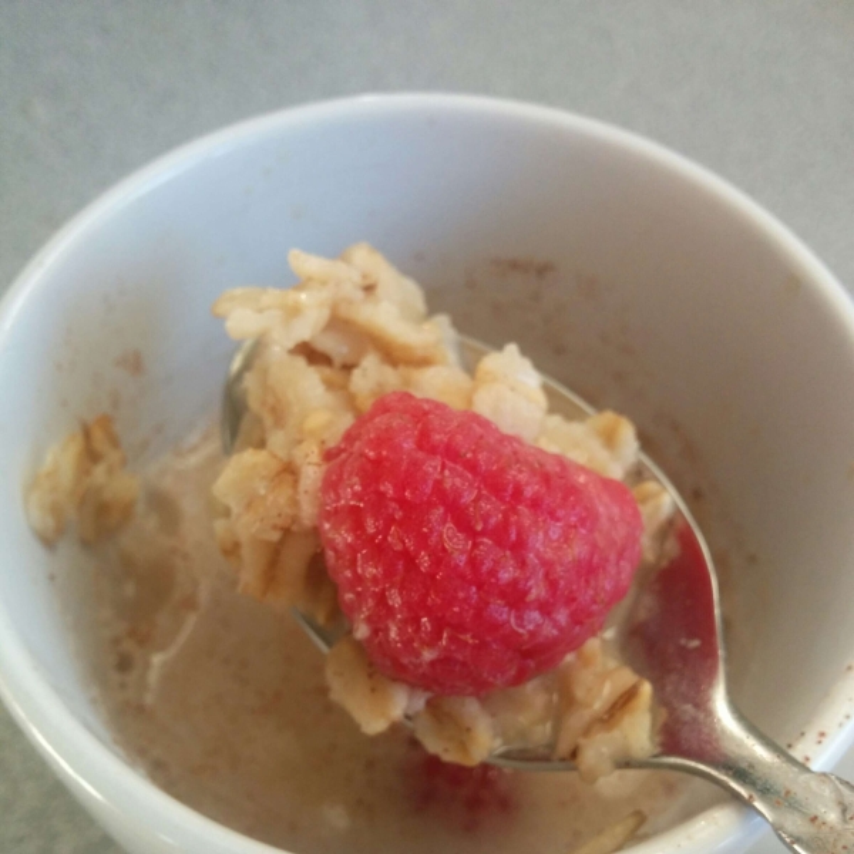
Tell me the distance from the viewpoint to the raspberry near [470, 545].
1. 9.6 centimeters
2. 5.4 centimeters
1

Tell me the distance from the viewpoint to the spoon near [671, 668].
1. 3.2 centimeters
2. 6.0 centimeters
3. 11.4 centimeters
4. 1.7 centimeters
3

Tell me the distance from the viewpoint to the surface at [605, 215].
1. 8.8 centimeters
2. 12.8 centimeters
2

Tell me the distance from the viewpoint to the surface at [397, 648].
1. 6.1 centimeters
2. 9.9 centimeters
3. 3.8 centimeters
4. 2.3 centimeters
2

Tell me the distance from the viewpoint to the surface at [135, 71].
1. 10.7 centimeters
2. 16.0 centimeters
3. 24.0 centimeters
2

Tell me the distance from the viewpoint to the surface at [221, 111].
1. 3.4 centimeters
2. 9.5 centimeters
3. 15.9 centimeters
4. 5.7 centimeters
3

